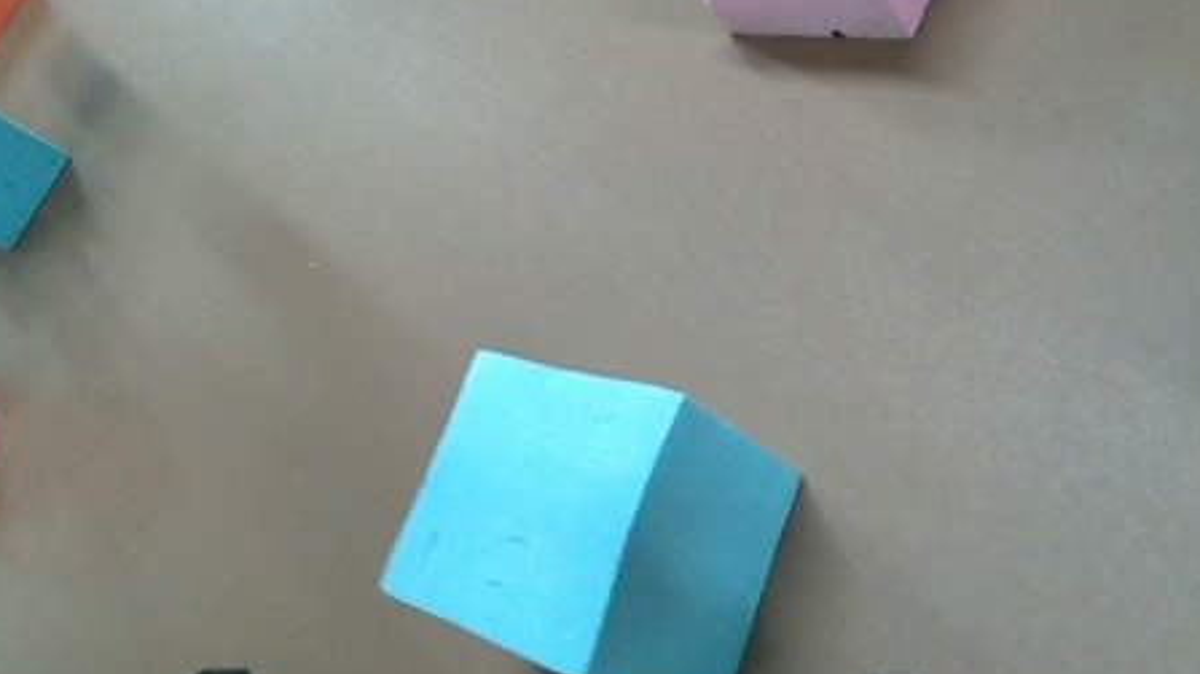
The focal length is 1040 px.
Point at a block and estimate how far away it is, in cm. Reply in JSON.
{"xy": [591, 524], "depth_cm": 21.4}
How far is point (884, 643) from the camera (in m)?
0.233
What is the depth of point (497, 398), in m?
0.241
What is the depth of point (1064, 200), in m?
0.252
